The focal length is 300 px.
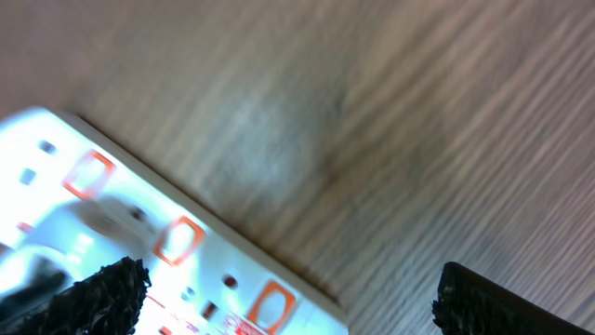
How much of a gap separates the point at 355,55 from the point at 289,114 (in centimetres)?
4.7

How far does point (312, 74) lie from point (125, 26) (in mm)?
106

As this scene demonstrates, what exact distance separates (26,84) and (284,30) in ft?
0.484

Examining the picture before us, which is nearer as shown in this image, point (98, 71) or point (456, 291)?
point (456, 291)

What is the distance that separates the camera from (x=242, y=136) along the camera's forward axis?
163 millimetres

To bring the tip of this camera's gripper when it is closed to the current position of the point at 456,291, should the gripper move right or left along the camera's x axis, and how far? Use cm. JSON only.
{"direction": "right", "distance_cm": 4.7}

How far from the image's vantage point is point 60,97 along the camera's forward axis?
168 millimetres

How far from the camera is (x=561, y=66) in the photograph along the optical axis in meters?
0.153

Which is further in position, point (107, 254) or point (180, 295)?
point (180, 295)

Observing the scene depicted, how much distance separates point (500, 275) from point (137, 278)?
0.565 feet

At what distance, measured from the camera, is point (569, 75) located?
0.152 m

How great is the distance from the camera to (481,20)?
15.4 cm

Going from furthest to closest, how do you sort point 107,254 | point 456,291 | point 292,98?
point 292,98, point 107,254, point 456,291

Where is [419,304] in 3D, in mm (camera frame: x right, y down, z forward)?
(67, 74, 161)

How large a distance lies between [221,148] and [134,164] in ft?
0.150

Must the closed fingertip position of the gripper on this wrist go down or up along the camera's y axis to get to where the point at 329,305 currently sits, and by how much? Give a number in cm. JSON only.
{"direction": "down", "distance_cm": 3.7}

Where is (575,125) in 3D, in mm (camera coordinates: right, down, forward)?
(144, -21, 153)

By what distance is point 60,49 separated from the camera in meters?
0.166

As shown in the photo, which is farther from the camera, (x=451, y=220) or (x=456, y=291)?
(x=451, y=220)

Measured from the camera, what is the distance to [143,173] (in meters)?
0.156

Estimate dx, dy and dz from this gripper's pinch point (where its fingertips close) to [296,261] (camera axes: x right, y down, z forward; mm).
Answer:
(1, 17, 69)

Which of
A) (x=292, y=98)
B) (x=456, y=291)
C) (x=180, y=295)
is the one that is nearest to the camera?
(x=456, y=291)

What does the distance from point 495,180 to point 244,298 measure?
0.460 feet

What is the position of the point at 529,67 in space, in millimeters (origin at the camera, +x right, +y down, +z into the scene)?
(120, -51, 153)

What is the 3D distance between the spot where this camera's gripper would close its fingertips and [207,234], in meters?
0.066

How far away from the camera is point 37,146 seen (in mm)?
144

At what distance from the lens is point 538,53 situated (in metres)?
0.153
